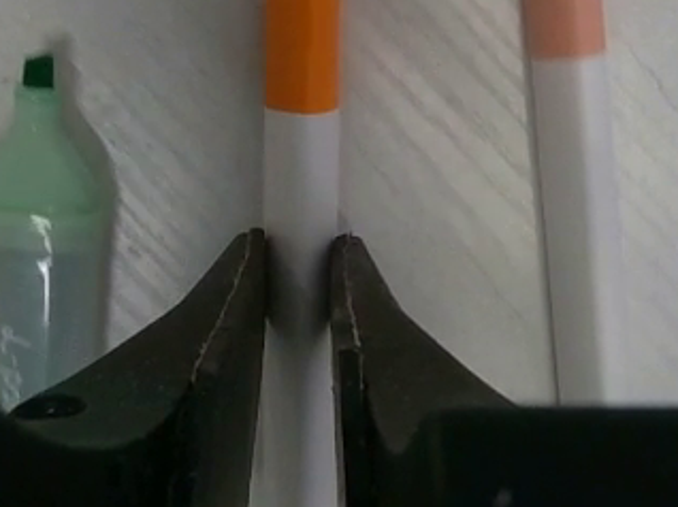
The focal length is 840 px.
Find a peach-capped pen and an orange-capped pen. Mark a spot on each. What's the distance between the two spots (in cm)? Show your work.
Peach-capped pen: pixel (570, 111), depth ≈ 14.4 cm
Orange-capped pen: pixel (303, 67), depth ≈ 13.7 cm
Difference in the image plane ≈ 4.6 cm
Depth difference = 14.4 - 13.7 = 0.7 cm
Total distance = √(difference in the image plane² + depth difference²) = √(4.6² + 0.7²) = 4.7 cm
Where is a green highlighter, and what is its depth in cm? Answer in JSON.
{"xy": [39, 203], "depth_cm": 14.0}
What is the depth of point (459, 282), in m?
0.15
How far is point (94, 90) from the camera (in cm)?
14.4
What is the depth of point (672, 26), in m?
0.14
